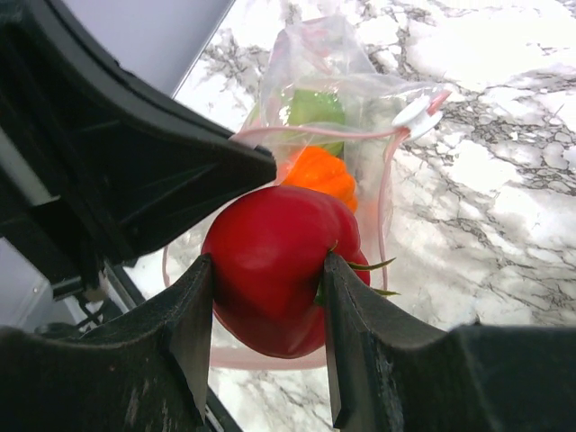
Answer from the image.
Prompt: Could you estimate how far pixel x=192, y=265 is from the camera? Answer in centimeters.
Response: Around 12.9 centimeters.

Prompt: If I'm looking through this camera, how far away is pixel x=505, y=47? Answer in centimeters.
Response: Around 33.9 centimeters.

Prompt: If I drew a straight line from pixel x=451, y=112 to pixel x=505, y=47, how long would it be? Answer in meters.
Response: Around 0.079 meters.

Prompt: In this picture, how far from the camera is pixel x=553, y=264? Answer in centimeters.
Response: Around 28.1 centimeters.

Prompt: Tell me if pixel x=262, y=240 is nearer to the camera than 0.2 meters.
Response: Yes.

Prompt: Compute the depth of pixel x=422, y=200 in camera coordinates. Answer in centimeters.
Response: Around 34.3 centimeters.

